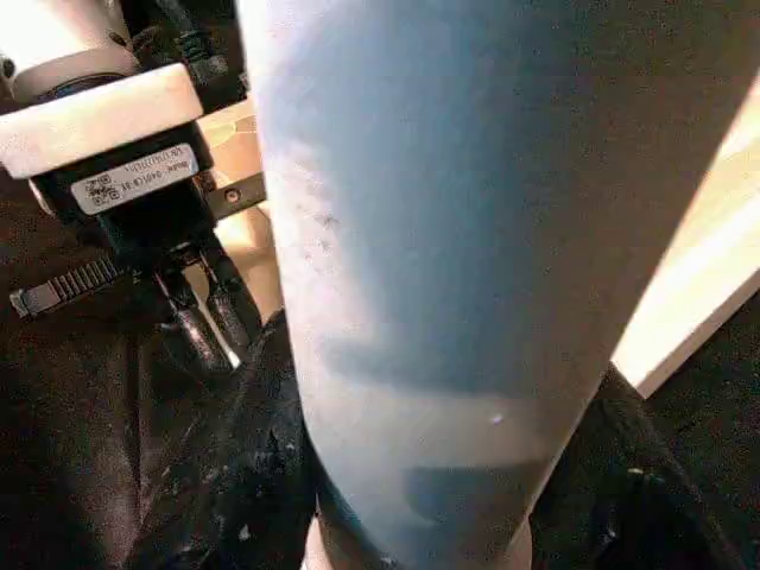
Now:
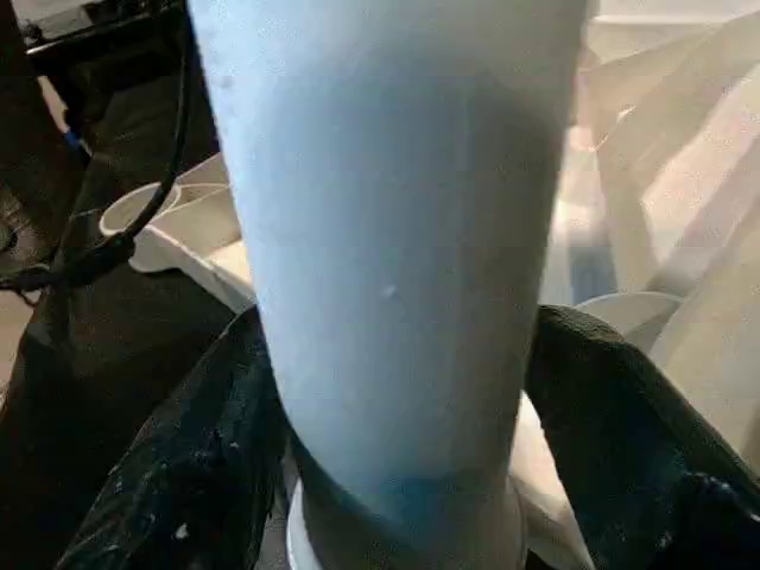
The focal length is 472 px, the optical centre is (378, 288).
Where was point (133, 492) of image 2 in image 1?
on the gripper
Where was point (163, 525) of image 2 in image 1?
on the gripper
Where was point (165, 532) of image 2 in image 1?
on the gripper
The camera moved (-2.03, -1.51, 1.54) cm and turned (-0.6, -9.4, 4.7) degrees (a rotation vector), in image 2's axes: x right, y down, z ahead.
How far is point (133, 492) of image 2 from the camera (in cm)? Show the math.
Match in image 1: it moves with the camera, so can't triangulate
Estimated depth ≈ 5.4 cm
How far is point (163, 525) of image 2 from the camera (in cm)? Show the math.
Match in image 1: it moves with the camera, so can't triangulate
Estimated depth ≈ 5.5 cm
